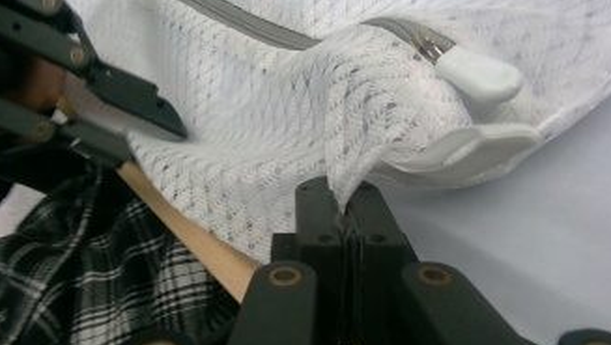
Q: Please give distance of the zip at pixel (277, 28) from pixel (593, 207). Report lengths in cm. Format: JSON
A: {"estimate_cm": 13.5}
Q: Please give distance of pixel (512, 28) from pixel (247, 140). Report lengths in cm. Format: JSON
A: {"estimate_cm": 9.7}
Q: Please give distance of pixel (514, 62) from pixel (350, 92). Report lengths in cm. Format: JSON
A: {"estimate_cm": 4.7}
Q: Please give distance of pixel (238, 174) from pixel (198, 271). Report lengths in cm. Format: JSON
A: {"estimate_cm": 11.5}
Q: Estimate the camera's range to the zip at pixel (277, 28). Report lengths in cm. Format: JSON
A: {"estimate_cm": 17.9}
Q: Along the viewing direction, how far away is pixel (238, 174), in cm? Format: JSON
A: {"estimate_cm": 14.1}
